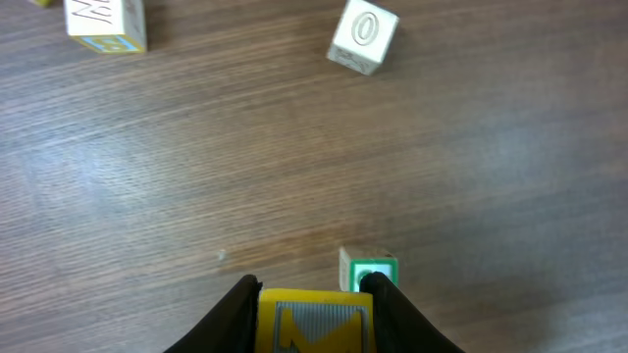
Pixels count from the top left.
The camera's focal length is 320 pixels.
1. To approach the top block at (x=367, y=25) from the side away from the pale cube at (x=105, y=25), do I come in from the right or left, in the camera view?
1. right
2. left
1
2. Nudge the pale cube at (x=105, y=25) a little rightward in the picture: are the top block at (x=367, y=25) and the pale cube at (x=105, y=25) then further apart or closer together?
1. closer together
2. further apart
1
